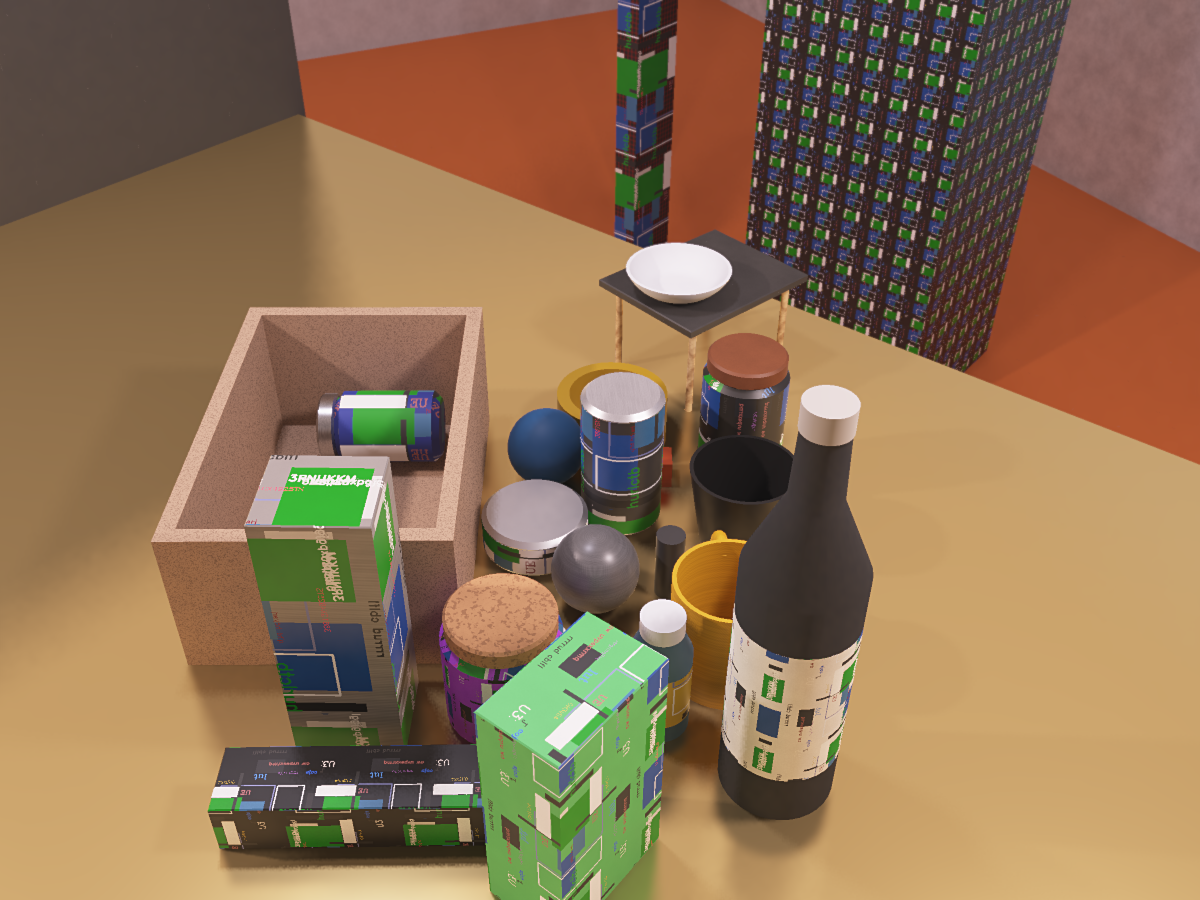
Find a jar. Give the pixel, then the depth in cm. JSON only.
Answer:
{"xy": [491, 640], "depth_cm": 75.6}

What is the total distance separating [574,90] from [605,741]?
3431mm

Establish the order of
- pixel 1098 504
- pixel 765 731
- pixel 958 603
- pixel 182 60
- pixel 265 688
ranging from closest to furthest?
1. pixel 765 731
2. pixel 265 688
3. pixel 958 603
4. pixel 1098 504
5. pixel 182 60

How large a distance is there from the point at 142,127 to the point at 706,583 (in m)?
1.033

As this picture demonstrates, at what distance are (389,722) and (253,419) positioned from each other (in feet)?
1.085

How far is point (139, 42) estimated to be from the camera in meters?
1.446

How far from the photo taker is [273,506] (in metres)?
0.690

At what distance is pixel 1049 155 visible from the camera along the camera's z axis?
3.314m

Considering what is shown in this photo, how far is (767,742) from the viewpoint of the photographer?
721mm

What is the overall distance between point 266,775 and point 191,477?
0.226 metres

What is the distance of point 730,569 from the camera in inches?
33.87

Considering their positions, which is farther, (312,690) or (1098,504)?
(1098,504)

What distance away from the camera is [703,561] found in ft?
2.790

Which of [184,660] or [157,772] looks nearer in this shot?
[157,772]

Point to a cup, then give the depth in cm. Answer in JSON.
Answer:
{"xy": [737, 480], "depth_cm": 96.9}

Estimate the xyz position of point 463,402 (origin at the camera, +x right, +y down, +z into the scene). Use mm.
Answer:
(-105, -37, 919)

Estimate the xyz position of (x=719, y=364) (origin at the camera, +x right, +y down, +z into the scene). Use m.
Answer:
(0.094, -0.067, 0.942)

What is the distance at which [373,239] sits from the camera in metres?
1.381

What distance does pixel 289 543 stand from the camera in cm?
68.4
